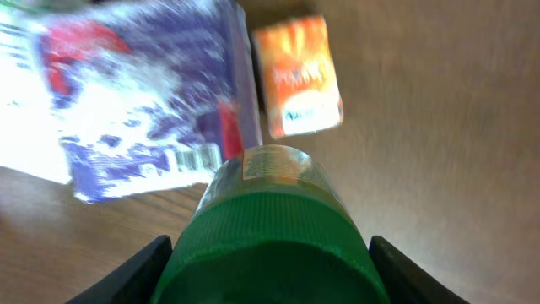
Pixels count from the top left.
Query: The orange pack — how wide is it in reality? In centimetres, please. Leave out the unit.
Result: 5.2
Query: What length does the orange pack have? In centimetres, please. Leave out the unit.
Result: 7.8
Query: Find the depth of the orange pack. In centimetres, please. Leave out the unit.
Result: 19.6
